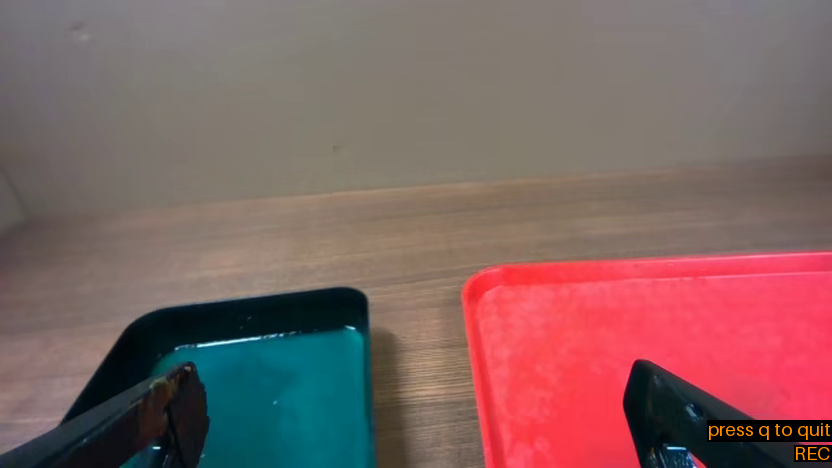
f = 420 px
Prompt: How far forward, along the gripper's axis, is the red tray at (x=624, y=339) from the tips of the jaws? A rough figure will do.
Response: approx. 19 centimetres

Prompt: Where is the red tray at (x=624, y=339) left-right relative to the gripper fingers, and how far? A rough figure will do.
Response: right: 16 centimetres

